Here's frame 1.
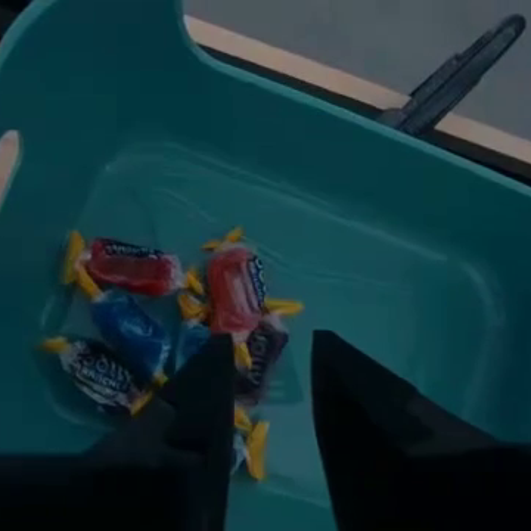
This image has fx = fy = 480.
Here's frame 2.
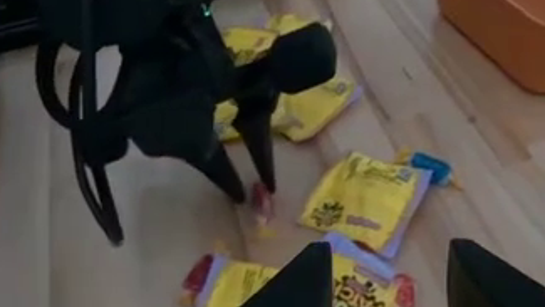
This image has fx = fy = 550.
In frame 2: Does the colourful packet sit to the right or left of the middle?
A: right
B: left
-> A
